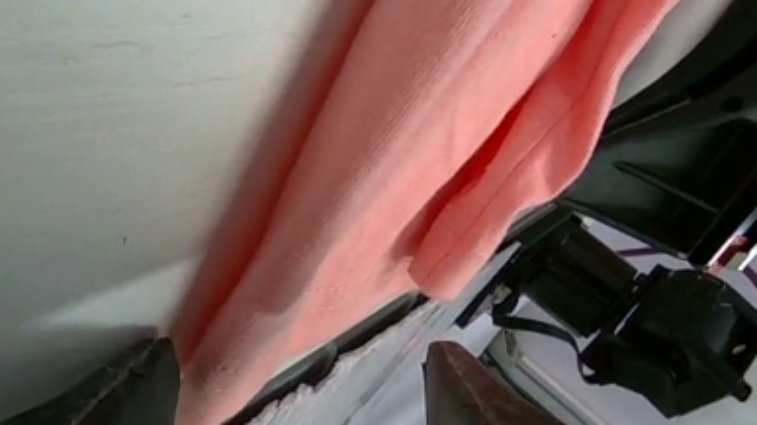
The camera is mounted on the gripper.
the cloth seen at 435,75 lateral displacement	right by 1 inch
